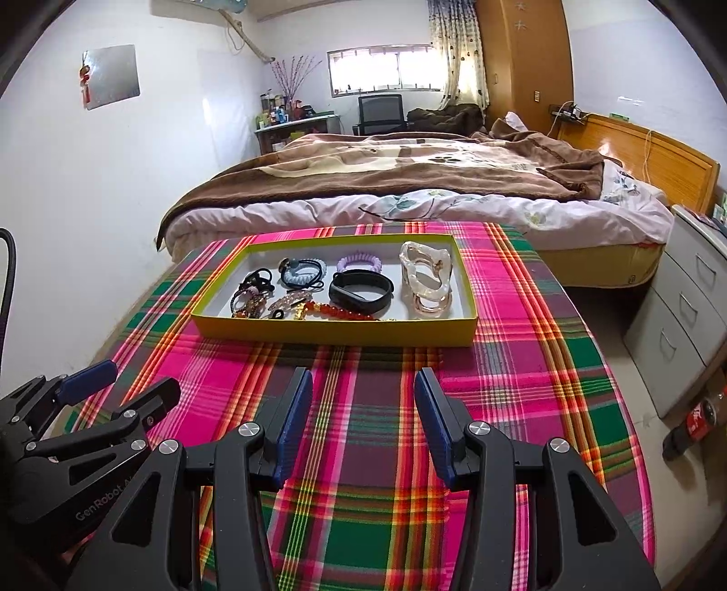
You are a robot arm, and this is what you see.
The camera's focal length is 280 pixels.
What's the camera depth reading for the point at (127,281) in metres? Round it. -> 1.09 m
What's the camera depth reading for the point at (432,96) in metres? Round it. -> 2.12 m
What's the camera depth reading for the point at (379,109) in metres? Round it. -> 2.21 m
What's the camera depth reading for the point at (571,438) in metres? Round it. -> 0.15 m
What's the camera depth reading for the point at (260,470) in metres? Round it. -> 0.06 m
What's the camera depth reading for the point at (544,440) in metres? Round it. -> 0.15 m
please estimate depth for the point at (497,290)
Report lengths in metres. Round it. -> 0.28 m
